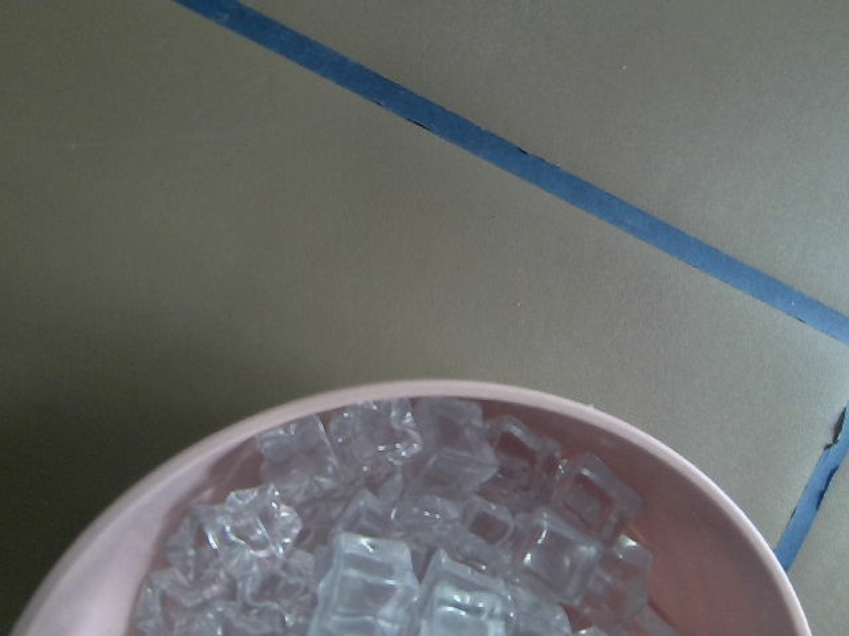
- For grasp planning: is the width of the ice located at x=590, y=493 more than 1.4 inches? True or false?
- false
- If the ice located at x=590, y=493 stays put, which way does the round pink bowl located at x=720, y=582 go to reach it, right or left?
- left
